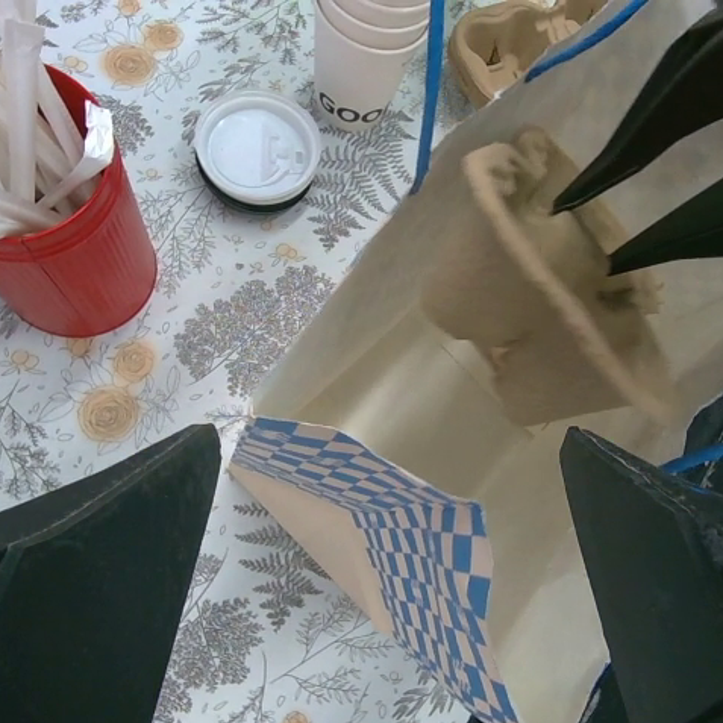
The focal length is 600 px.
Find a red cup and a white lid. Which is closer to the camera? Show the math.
Red cup: at (76, 279), depth ≈ 33.6 cm
White lid: at (258, 143), depth ≈ 45.8 cm
Depths: 33.6 < 45.8
Closer to the camera: red cup
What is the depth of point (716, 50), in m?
0.156
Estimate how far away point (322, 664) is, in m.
0.408
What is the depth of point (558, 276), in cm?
24.2
